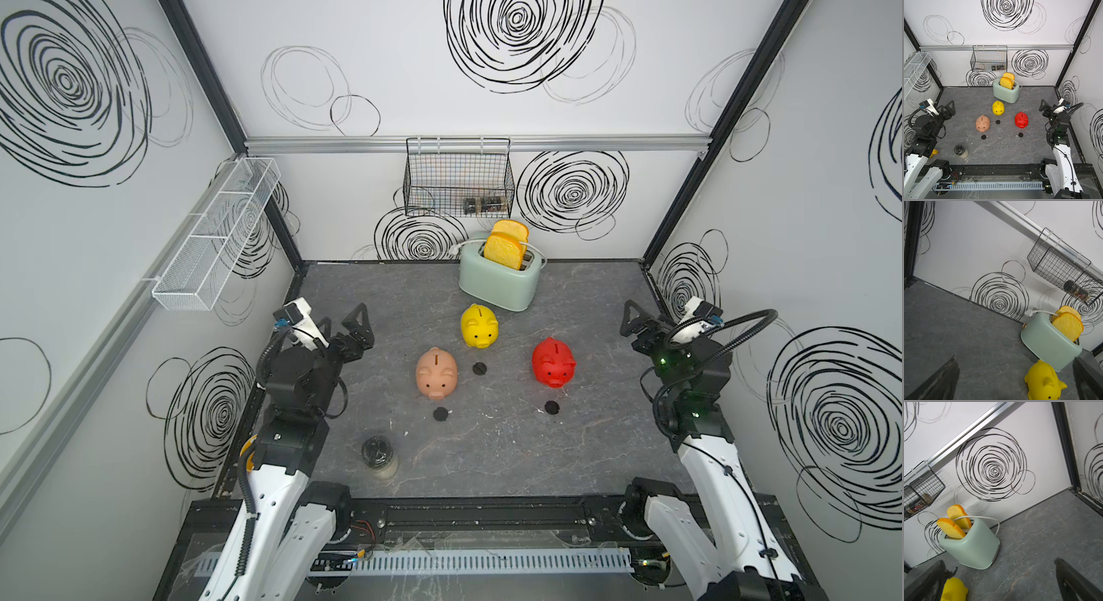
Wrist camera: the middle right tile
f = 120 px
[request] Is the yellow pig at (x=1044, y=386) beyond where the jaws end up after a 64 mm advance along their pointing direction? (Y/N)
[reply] Y
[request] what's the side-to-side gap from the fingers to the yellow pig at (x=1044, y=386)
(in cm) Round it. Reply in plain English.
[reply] Lining my fingers up with the yellow pig at (x=1044, y=386) takes a sideways move of 9 cm right.
